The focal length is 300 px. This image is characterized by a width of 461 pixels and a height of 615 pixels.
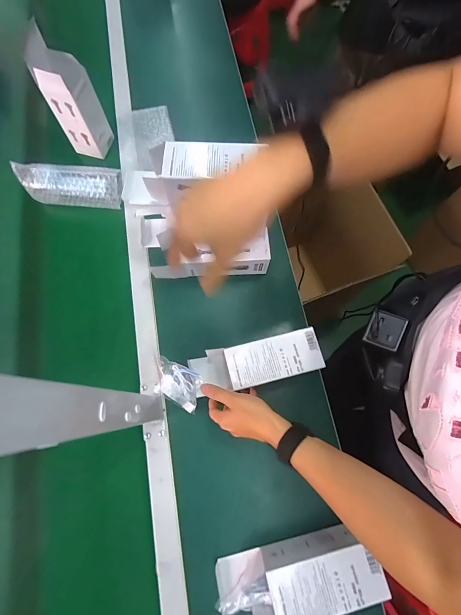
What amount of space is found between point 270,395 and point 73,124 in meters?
0.686

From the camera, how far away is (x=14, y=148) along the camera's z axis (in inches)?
31.11

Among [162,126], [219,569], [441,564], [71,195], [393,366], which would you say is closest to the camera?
[441,564]

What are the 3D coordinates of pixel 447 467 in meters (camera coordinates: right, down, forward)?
(0.154, 0.114, 0.214)

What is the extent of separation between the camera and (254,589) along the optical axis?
0.460m

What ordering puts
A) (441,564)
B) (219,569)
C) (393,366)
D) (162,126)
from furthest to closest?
1. (162,126)
2. (219,569)
3. (393,366)
4. (441,564)

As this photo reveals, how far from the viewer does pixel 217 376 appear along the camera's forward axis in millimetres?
567

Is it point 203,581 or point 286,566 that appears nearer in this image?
point 286,566

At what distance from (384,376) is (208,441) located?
12.51 inches

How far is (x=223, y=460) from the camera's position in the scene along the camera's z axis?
536 mm

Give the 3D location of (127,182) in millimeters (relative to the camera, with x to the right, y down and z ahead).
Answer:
(-180, -219, 527)

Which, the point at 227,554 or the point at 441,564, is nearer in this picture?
the point at 441,564

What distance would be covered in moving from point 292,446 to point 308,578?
0.193 meters

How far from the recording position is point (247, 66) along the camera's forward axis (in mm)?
1692

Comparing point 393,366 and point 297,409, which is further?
point 297,409

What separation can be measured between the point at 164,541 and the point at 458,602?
0.409 m

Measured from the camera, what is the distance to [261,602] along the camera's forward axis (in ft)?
1.484

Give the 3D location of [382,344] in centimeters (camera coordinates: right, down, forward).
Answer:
(21.4, 5.2, 42.2)

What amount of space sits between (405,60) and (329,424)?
84.7 cm

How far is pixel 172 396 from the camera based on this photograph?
55.1 centimetres

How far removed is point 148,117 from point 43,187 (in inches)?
11.89

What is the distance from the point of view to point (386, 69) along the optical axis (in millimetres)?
752

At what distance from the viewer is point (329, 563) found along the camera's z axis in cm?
42.9
